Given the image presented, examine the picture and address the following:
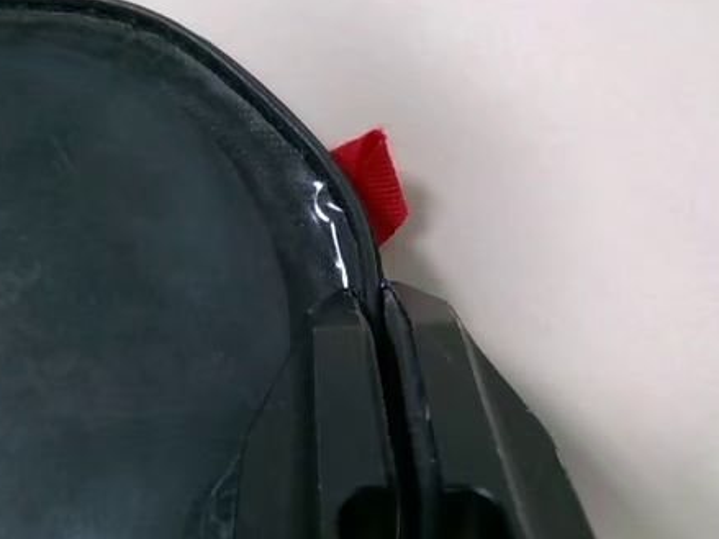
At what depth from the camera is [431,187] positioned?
14.4 centimetres

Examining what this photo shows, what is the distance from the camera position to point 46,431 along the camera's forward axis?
0.097 metres

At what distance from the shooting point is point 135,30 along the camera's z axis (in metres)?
0.126

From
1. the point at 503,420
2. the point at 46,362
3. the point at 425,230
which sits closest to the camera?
the point at 503,420

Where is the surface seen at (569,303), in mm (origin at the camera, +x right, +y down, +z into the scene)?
(43, 7, 136)

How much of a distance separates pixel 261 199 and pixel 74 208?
0.035 meters

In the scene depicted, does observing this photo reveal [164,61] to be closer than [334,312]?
No

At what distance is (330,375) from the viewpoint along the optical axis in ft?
0.238

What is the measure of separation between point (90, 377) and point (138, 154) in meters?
0.042

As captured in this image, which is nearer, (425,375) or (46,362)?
(425,375)

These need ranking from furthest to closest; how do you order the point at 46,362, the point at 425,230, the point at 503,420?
the point at 425,230
the point at 46,362
the point at 503,420

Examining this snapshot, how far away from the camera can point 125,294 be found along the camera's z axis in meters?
0.106

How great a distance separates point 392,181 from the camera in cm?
11.4

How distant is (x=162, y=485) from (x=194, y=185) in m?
0.051

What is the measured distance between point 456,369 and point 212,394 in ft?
0.139

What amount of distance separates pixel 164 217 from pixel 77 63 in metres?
0.043

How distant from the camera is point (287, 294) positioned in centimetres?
10.4

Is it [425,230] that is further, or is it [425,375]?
[425,230]

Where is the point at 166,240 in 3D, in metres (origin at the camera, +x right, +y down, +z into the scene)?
(-0.033, -0.005, 0.109)

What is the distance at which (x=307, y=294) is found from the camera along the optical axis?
10.3cm

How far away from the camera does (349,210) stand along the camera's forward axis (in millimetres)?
104

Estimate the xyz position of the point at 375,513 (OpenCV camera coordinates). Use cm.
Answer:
(0.2, 2.4, 6.4)
